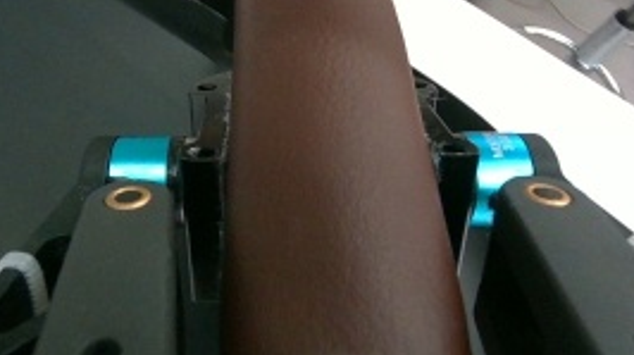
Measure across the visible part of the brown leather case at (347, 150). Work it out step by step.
Actual size ≈ 3.4 cm
Edges: (227, 150), (430, 150)
Size in the image = 430 - 227 = 203 px
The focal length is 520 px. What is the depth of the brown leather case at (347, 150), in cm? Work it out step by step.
Depth = focal length × actual size / size in the image = 520 × 3.4 / 203 = 8.7 cm
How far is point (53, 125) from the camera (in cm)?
16.8
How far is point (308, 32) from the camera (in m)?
0.093
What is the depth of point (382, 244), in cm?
7.2
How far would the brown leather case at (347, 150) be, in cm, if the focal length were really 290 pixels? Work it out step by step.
Depth = focal length × actual size / size in the image = 290 × 3.4 / 203 = 4.9 cm
